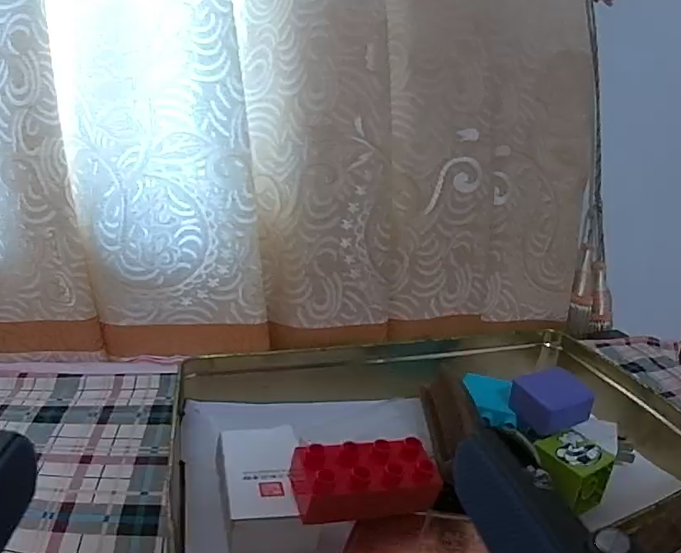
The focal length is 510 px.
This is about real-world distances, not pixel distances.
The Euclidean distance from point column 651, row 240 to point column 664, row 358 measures 20.1 cm.
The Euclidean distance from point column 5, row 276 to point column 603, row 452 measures 44.7 cm.
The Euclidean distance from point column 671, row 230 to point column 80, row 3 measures 72.4 cm.
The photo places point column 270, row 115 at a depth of 37.6 cm.
